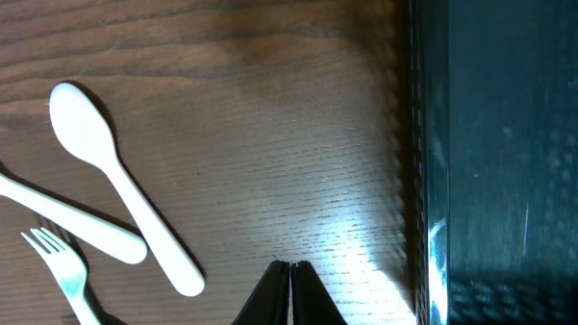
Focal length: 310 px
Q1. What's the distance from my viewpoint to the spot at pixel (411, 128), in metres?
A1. 0.172 metres

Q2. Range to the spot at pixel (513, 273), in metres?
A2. 0.184 metres

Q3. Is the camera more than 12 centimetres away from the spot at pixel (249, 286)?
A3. no

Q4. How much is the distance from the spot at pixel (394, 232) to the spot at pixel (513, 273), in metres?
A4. 0.071 metres

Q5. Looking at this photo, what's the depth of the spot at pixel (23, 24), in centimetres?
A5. 18.2 centimetres

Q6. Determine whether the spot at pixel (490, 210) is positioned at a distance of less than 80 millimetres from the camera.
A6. no

